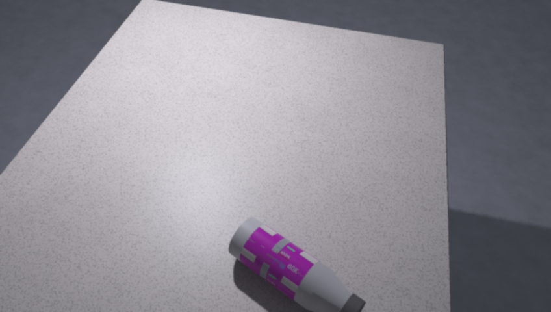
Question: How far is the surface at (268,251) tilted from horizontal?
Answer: 22°.

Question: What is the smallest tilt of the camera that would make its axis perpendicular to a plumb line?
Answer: 48°.

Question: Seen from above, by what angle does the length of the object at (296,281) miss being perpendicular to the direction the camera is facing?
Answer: 38°.

